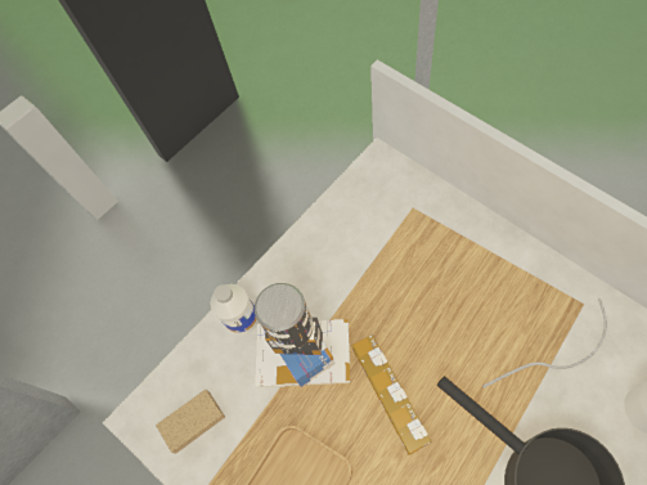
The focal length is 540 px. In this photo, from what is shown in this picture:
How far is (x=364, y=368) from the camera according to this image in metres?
0.97

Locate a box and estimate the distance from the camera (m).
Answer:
(189,421), 0.978 m

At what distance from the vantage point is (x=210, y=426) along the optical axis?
98.4 cm

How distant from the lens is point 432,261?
1.09m

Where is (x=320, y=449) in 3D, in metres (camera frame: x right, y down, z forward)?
(-0.004, 0.369, 0.952)

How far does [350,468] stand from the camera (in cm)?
91.3

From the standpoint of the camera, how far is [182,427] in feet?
3.20

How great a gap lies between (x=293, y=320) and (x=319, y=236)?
39.7 centimetres

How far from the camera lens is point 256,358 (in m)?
1.03

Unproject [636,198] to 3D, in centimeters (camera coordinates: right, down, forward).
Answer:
(119.0, -16.7, 198.6)

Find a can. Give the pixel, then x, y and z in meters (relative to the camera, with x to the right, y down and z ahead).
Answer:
[284,315], at (-0.055, 0.106, 0.779)

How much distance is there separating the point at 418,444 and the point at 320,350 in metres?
0.23

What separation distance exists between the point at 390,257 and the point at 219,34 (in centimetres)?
187.2

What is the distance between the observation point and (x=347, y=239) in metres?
1.14

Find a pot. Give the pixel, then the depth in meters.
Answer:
(556, 479), 0.887 meters

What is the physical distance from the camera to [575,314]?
1.01 meters

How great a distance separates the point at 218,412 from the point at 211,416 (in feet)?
0.04
